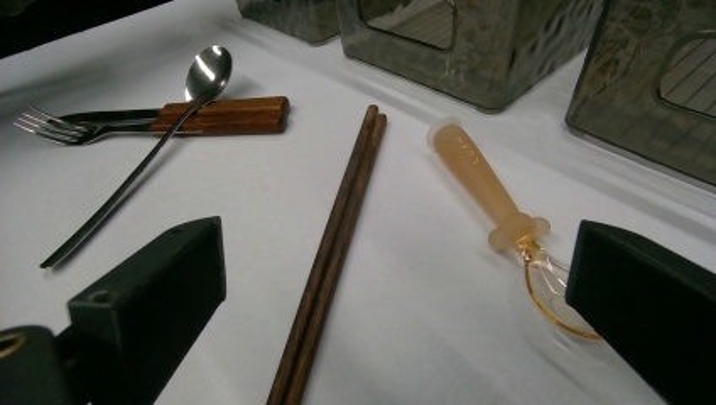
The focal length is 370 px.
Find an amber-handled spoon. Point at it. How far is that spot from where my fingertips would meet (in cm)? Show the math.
Where the fingertips would meet: pixel (386, 224), depth ~ 11.2 cm
Amber-handled spoon: pixel (517, 230), depth ~ 15.3 cm
Forward = object depth - fingertip depth = 15.3 - 11.2 = 4.1 cm
Right of the fingertips ~ 5.8 cm
Down from the fingertips ~ 0.5 cm
Straight-line distance = sqrt(forward**2 + right**2 + down**2) = sqrt(4.1**2 + 5.8**2 + 0.5**2) = 7.1 cm
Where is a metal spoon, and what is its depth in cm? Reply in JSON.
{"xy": [210, 71], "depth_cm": 26.5}
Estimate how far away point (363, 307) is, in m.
0.149
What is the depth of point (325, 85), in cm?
27.7
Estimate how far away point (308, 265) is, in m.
0.167
